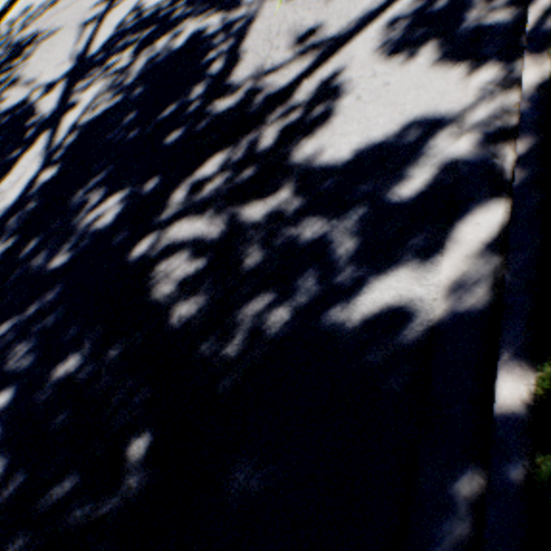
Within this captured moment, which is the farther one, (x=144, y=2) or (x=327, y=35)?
(x=144, y=2)

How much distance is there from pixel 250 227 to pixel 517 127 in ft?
5.82

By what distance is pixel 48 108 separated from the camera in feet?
24.7

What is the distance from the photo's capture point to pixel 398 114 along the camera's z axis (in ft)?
14.1

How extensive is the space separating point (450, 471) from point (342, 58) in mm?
3674

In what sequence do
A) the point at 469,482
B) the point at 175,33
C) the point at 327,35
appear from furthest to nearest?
the point at 175,33
the point at 327,35
the point at 469,482

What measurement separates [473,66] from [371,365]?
7.76 ft

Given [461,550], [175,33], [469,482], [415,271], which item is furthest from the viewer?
[175,33]

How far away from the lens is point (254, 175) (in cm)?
463

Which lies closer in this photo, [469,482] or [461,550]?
[461,550]

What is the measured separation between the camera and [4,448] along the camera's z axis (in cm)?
395

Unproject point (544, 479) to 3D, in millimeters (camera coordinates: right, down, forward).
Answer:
(1007, 760, 2131)

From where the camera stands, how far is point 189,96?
5994 millimetres

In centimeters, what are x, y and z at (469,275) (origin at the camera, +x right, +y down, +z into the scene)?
(100, 1, 309)

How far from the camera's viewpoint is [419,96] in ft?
14.1

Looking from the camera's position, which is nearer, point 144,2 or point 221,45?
point 221,45

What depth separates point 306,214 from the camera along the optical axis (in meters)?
4.05

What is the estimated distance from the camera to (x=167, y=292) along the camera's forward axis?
4.20 m

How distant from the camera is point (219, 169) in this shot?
4906 mm

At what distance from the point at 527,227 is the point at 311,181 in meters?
1.66

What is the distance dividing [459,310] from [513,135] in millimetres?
1262

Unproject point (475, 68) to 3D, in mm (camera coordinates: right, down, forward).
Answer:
(1351, -1346, 4215)

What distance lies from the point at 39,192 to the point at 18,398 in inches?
101
